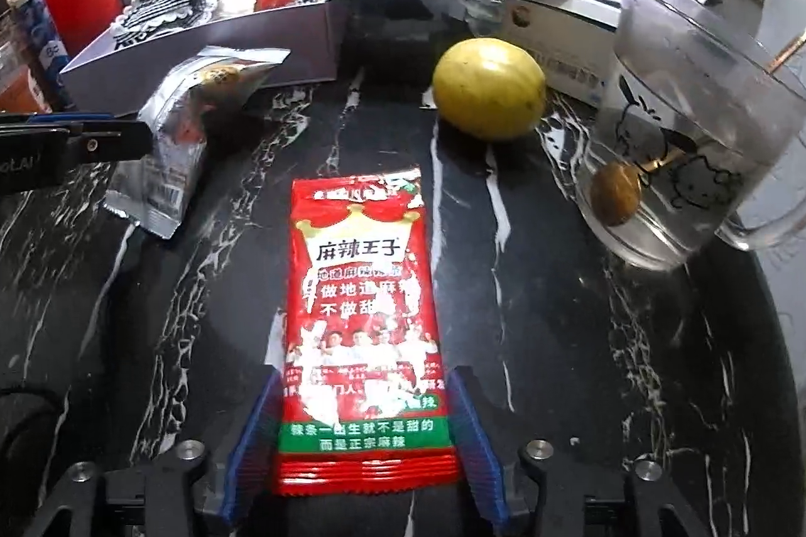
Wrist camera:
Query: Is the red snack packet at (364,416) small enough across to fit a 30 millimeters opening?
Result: No
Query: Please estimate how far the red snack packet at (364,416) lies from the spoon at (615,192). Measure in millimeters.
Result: 129 millimeters
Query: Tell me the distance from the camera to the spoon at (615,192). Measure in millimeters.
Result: 131 millimeters
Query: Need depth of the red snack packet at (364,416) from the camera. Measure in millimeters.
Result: 114 millimeters
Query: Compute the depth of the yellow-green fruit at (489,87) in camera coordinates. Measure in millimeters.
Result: 157 millimeters
